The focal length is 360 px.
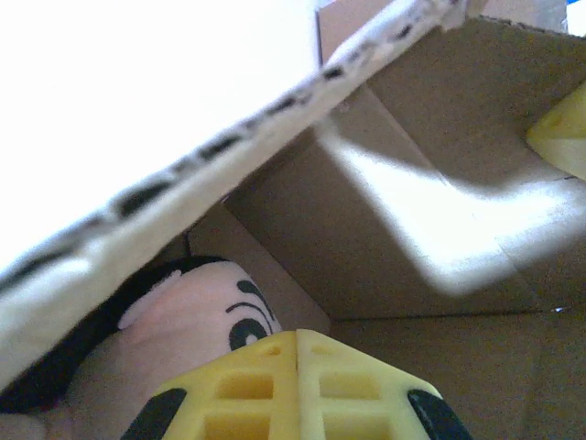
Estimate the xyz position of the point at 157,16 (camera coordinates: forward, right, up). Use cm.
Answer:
(26.8, -10.0, 15.4)

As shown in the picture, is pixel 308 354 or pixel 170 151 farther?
pixel 170 151

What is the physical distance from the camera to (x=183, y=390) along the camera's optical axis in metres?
0.064

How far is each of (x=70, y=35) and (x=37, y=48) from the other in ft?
0.076

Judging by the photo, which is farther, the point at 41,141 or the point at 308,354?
the point at 41,141

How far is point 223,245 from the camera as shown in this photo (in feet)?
0.969

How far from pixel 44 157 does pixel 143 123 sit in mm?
69

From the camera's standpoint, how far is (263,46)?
35.3 cm

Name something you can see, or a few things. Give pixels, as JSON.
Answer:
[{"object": "box", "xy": [412, 211]}]

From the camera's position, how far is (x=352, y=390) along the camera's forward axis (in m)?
0.074

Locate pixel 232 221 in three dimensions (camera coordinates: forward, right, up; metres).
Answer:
(0.303, -0.050, -0.001)

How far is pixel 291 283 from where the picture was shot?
35.0cm

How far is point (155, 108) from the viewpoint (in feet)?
0.861

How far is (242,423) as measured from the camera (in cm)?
6.1

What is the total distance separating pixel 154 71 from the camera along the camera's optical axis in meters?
0.264

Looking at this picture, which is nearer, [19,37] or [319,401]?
[319,401]

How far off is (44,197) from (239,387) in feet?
0.635

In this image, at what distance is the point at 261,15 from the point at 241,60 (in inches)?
2.51
